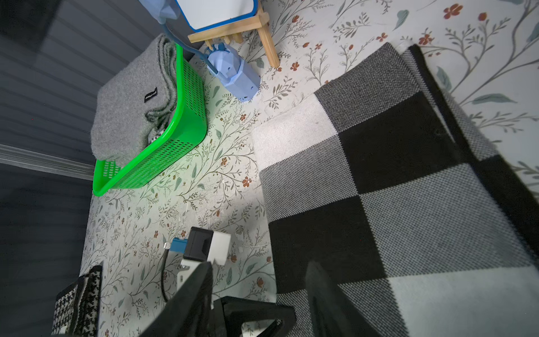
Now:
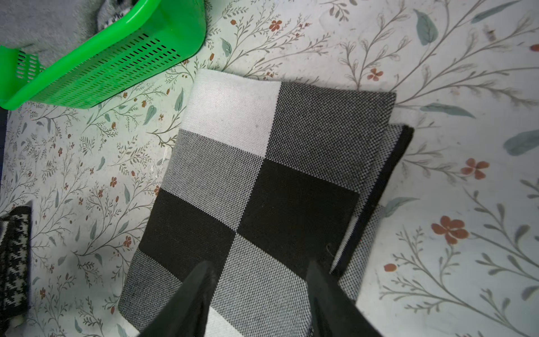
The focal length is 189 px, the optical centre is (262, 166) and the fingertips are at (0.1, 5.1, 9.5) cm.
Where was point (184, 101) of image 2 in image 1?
[197, 170]
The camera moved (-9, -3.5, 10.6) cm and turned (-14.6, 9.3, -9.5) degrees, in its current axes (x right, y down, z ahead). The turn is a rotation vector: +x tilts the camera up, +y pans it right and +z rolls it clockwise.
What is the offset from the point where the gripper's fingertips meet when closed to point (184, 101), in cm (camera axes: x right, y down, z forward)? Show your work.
In image 1: (197, 170)
Lens distortion: small
Corrected for the turn = (197, 170) rotated by (14.6, -9.3, 9.5) degrees = (162, 105)
Parallax in x = 162 - 184 = -22 px
Pixels from centre = 162 - 262 = -100 px
Depth = (focal length * move right - pixels from centre * move ahead) / parallax = (189 * (-9) - (-100) * 10.6) / (-22) = (-1701 - (-1060)) / (-22) = -641 / (-22) = 29.1 cm
Right of the camera ≈ -12.1 cm
Down from the camera ≈ -9.3 cm
Offset = (right, down, depth) - fingertips = (-12.1, -9.3, 29.1) - (0.1, 5.1, 9.5) = (-12.2, -14.4, 19.6) cm
Between the fingers? no
